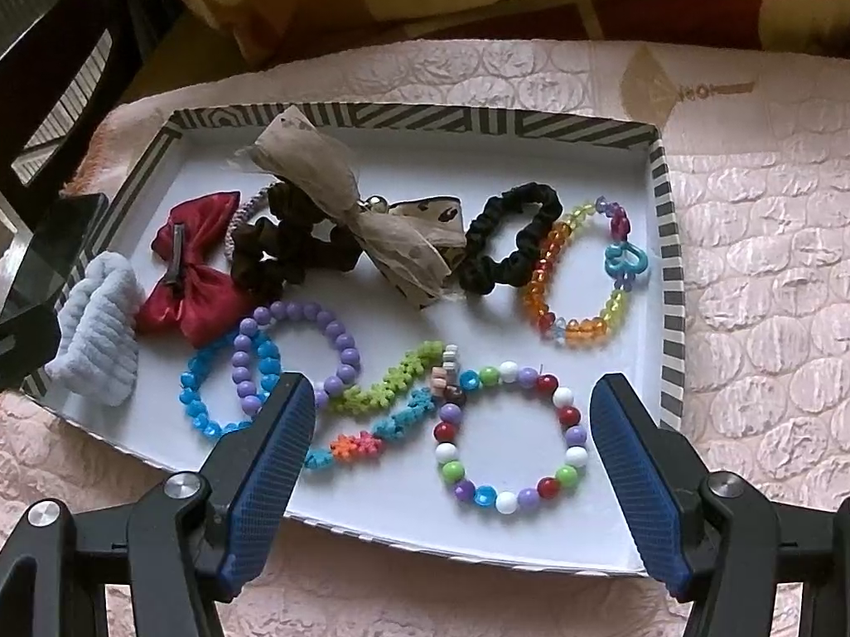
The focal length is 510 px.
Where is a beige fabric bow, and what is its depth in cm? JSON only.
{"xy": [290, 148], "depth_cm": 21.5}
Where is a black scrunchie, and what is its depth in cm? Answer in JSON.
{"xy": [479, 272], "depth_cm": 23.8}
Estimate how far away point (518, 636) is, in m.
0.16
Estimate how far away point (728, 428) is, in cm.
19.9
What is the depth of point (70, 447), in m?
0.22
